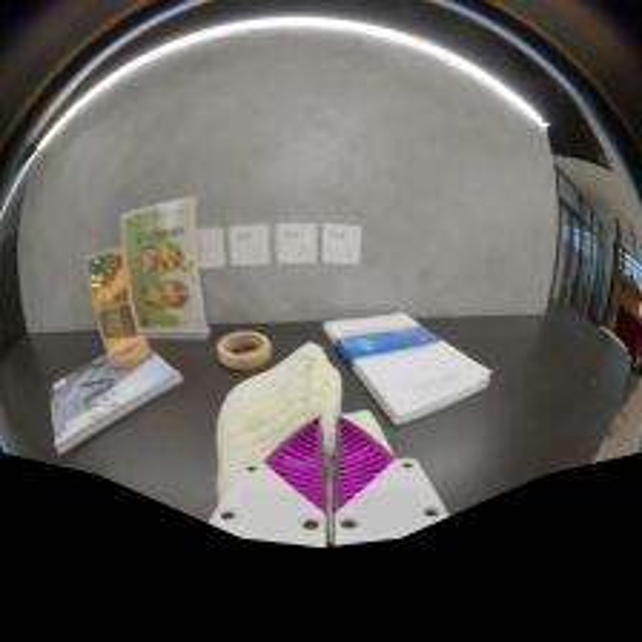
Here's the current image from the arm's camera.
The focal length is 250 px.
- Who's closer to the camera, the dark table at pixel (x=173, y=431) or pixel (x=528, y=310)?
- The dark table at pixel (x=173, y=431) is nearer.
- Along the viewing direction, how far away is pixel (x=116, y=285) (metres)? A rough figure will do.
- It's 0.35 metres away.
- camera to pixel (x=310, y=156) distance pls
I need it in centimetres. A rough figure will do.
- Maybe 47 centimetres.
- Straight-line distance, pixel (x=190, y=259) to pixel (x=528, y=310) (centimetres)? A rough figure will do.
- approx 111 centimetres
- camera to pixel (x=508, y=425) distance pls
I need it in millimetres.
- 278 millimetres from the camera.
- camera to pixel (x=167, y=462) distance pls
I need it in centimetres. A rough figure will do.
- 23 centimetres from the camera.
